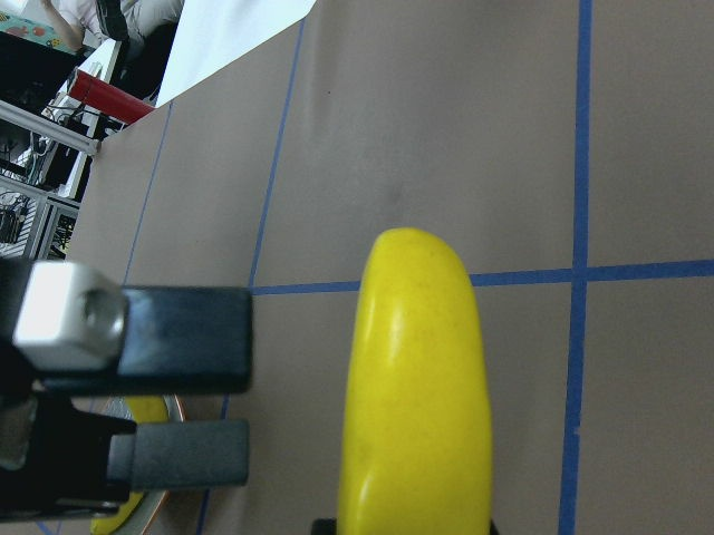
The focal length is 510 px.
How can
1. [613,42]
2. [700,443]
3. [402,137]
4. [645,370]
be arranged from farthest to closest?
[402,137] > [613,42] > [645,370] > [700,443]

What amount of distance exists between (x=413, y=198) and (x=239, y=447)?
0.34m

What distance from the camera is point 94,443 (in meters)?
0.16

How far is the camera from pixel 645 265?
1.067 feet

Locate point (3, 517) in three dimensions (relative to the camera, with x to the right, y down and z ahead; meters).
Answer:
(-0.102, 0.073, 0.147)

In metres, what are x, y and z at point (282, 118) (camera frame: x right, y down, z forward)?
(-0.100, -0.197, 0.690)

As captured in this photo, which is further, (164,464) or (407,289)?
(164,464)

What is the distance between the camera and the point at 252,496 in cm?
52.2

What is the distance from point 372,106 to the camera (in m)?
0.56

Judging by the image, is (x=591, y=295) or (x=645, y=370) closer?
(x=645, y=370)

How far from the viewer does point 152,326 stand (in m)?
0.10

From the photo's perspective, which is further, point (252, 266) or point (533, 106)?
point (252, 266)

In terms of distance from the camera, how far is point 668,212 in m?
0.33

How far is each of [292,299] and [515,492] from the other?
308mm

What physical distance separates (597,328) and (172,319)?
30.5 cm

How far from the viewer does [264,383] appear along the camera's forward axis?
56.0 cm

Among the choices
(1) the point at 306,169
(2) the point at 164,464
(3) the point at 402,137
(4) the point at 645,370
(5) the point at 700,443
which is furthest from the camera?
(1) the point at 306,169

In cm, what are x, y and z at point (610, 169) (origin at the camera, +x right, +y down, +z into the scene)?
(17.6, -6.7, 35.8)

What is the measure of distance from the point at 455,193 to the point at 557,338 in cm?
15.7

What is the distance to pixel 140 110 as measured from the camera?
119.9 cm

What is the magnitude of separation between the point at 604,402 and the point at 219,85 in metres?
0.78

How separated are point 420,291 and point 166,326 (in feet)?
0.21

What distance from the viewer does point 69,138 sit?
1.23 m
